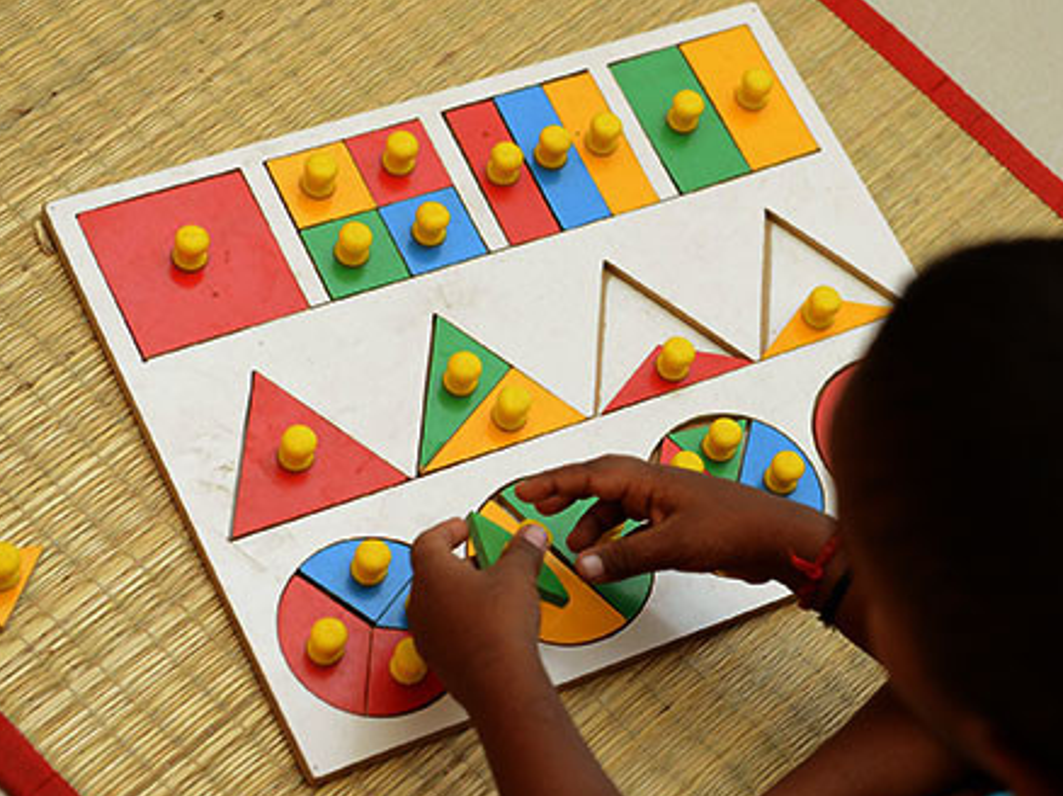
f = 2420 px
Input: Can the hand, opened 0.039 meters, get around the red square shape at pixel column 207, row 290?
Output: no
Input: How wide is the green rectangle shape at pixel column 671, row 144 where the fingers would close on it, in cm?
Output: 3.5 centimeters
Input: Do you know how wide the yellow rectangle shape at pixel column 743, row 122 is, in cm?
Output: roughly 3.3 centimeters
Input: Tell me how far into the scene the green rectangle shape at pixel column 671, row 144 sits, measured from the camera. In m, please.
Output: That's 1.198 meters.
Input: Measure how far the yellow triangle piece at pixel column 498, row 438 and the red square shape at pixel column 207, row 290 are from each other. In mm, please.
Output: About 149 millimeters.
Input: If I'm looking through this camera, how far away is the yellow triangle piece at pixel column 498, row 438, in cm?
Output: 110.7 centimeters from the camera.
